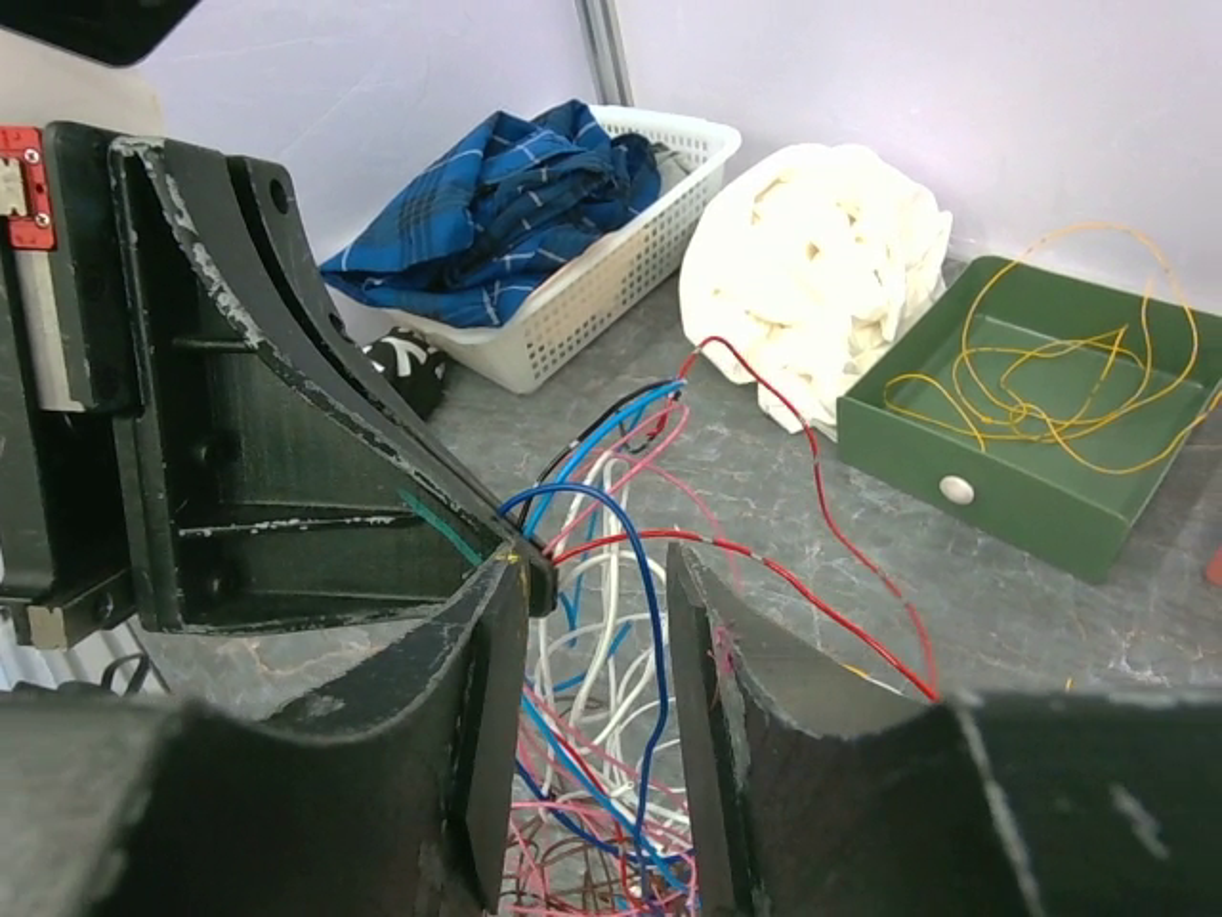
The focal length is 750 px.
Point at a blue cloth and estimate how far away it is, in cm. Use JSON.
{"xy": [524, 195], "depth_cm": 57.5}
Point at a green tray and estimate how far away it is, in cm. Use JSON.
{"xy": [1072, 514], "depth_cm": 42.4}
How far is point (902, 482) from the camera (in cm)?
51.5
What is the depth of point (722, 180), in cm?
69.5
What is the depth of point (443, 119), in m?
0.75
